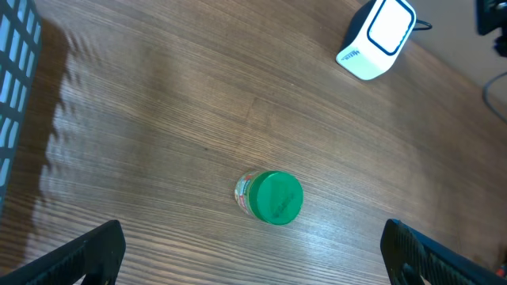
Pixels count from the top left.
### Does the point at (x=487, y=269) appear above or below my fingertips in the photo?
In the photo, the point at (x=487, y=269) is below the fingertips.

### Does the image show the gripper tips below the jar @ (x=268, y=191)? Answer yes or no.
Yes.

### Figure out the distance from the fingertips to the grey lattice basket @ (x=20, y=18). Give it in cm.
The fingertips are 27.7cm from the grey lattice basket @ (x=20, y=18).

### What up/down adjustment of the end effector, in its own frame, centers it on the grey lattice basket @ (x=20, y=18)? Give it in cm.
In the gripper frame, the vertical correction needed to align with the grey lattice basket @ (x=20, y=18) is 7.2cm up.

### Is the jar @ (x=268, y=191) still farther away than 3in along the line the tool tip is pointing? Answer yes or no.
yes

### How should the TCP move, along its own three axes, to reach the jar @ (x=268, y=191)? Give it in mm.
The fingertips will meet the jar @ (x=268, y=191) after a gripper-frame move of 17mm right, 116mm down and 181mm forward.

